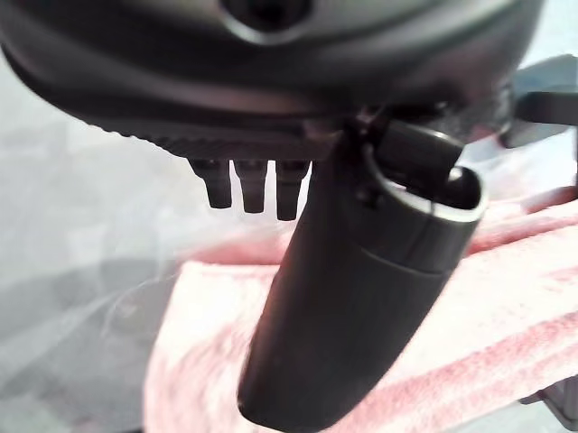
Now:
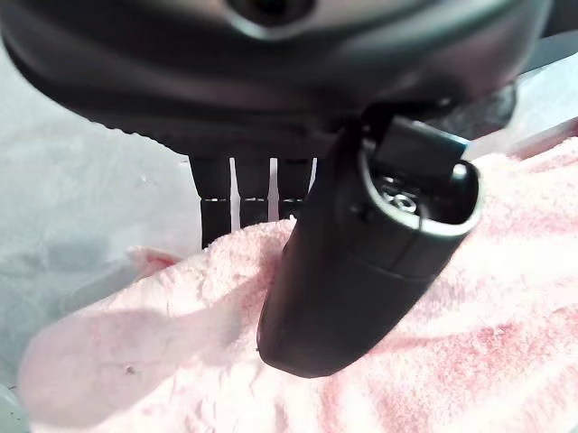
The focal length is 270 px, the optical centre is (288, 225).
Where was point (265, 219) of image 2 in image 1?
moved
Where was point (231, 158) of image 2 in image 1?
on the gripper
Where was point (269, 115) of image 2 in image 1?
on the gripper
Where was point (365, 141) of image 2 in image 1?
on the gripper
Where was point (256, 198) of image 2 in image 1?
on the gripper
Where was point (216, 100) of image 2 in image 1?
on the gripper
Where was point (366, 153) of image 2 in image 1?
on the gripper
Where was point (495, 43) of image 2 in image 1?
on the gripper
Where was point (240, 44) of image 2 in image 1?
on the gripper
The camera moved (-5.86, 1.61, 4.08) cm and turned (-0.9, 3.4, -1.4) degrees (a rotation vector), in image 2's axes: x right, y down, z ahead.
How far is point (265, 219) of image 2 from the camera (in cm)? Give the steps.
In image 1: it moved, so can't triangulate
Depth by eye ≈ 5.9 cm
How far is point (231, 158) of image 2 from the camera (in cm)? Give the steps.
In image 1: it moves with the camera, so can't triangulate
Depth by eye ≈ 5.2 cm
